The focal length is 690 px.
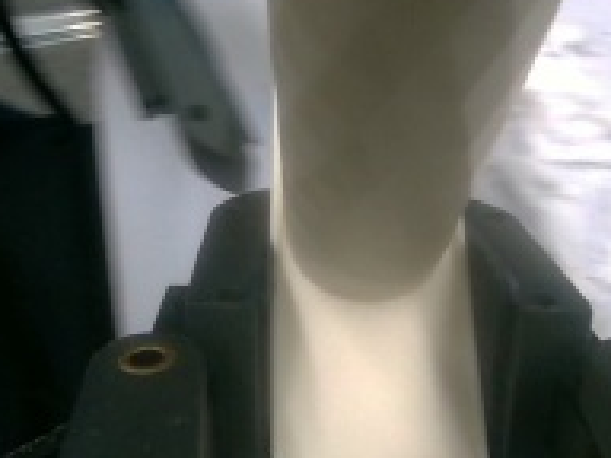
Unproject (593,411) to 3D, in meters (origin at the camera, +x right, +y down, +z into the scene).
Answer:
(0.029, 0.018, 0.070)

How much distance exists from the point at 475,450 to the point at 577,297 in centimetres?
2.1

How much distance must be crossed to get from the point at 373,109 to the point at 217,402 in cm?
3.7

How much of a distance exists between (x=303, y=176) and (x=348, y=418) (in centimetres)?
2.9

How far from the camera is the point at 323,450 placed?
78mm

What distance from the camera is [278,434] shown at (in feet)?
0.264

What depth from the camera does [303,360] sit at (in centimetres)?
8.6

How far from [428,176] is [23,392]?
0.228 meters

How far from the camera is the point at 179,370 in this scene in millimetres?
70

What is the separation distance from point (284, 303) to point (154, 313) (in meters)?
0.146

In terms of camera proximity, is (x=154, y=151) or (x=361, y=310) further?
(x=154, y=151)

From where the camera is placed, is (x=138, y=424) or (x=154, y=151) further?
(x=154, y=151)

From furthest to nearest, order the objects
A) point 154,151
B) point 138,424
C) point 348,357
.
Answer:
point 154,151
point 348,357
point 138,424

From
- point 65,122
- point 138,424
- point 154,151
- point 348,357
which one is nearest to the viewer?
point 138,424

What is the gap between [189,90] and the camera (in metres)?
0.100

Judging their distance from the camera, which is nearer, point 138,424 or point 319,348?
point 138,424

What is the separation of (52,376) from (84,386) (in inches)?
8.49

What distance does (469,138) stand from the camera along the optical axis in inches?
3.01

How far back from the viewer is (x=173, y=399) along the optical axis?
6.5 cm

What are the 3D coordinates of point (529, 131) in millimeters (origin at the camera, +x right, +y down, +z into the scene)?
(86, -37, 266)

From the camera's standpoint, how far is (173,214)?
0.824ft

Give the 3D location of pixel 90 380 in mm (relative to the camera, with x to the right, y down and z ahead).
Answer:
(-21, 15, 68)

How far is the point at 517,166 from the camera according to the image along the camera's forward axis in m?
0.257
